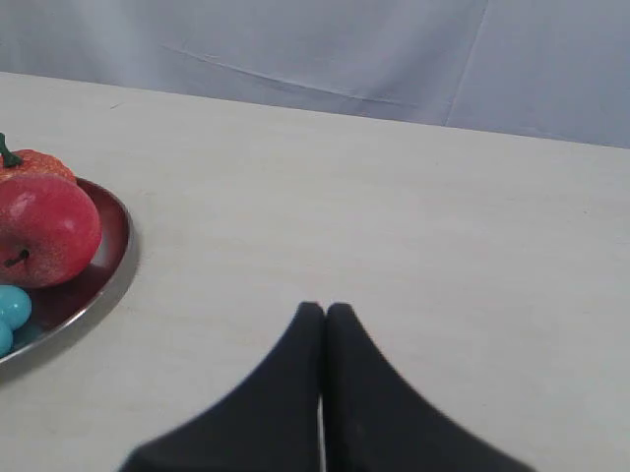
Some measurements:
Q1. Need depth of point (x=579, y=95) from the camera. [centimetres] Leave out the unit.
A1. 91.5

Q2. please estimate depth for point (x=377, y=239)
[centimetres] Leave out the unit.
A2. 44.3

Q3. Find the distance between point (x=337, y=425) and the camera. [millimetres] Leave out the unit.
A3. 85

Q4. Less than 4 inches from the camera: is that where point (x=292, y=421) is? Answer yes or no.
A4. yes

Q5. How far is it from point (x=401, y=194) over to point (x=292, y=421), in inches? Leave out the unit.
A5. 18.0

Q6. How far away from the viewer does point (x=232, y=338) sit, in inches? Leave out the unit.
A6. 13.3

